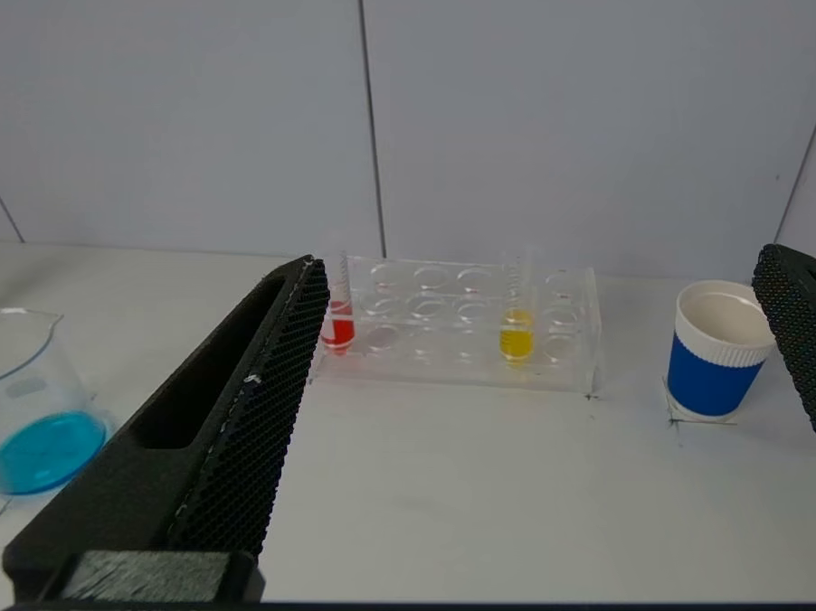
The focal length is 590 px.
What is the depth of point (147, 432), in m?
0.080
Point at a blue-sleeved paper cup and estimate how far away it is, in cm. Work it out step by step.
Pixel: (722, 338)
Opposite edges: (712, 421), (731, 282)
Size in pixels = √((731 - 712)² + (421 - 282)²) = 140 px
Physical size ≈ 10.9 cm
Depth = focal length × physical size / size in pixels = 590 × 10.9 / 140 = 45.9 cm
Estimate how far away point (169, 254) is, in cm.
62.2
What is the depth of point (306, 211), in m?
0.595
